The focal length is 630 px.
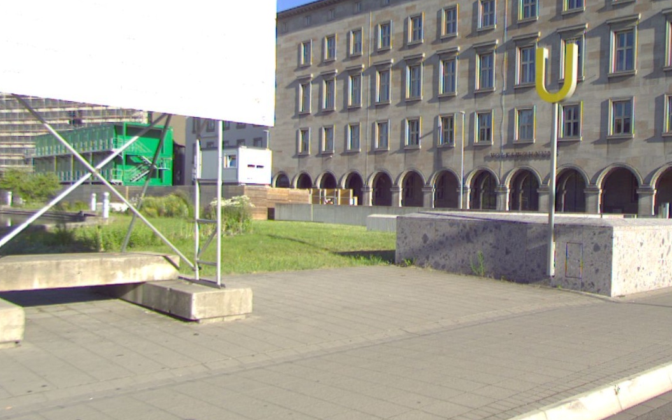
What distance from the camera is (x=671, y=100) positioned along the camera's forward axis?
35.9m

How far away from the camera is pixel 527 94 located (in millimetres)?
43409

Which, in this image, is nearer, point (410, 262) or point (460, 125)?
point (410, 262)

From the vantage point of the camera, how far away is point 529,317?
8.04m

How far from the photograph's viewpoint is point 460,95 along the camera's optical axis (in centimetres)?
4785

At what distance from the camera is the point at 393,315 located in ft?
26.4

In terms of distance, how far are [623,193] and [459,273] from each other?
33648 millimetres

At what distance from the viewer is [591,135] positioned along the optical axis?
39.7m

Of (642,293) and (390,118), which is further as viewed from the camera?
(390,118)

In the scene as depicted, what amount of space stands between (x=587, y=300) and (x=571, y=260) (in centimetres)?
132

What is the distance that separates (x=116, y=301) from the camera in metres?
8.58

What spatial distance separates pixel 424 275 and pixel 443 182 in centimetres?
4256

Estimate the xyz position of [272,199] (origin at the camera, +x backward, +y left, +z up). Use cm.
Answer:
(-4910, 464, 76)

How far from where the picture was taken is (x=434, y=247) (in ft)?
44.9

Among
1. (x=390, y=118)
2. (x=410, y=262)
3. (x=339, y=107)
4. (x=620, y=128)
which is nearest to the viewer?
(x=410, y=262)

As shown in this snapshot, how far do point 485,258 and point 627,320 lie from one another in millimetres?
4947

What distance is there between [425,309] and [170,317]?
3247 millimetres

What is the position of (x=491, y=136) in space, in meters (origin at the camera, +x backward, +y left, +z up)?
(-45.64, -11.47, 5.22)

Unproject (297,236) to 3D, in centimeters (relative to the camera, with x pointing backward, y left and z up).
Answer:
(-1934, 112, -77)

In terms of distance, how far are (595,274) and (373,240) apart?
9427 millimetres

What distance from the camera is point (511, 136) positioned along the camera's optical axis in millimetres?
44412

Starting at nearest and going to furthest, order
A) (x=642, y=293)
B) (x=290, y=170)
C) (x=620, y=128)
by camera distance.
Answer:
1. (x=642, y=293)
2. (x=620, y=128)
3. (x=290, y=170)
